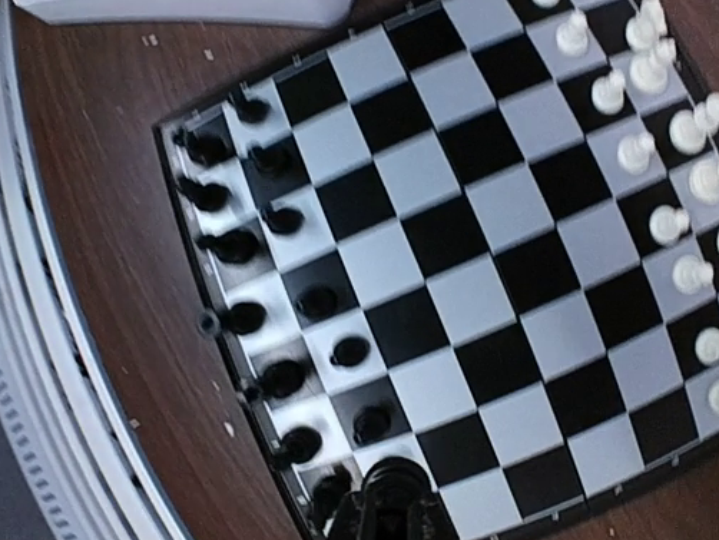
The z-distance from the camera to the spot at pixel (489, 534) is 21 cm.
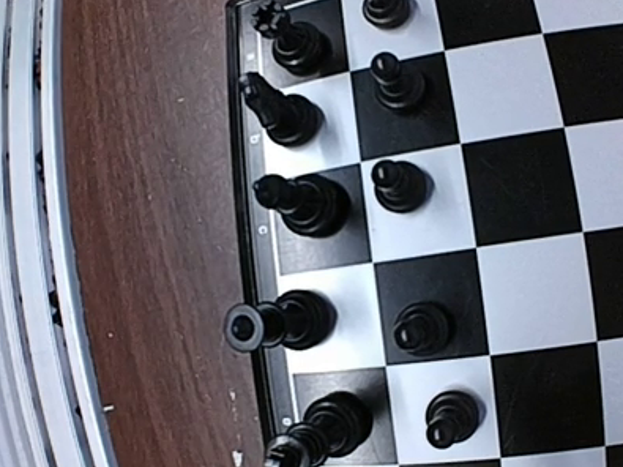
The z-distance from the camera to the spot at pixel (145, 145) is 22 cm.
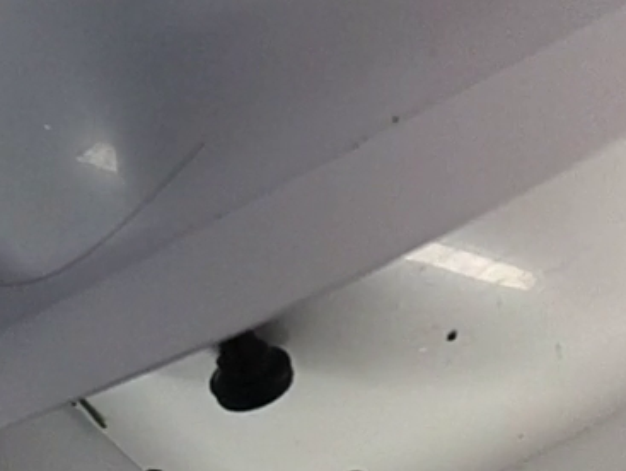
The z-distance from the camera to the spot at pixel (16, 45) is 8 cm.
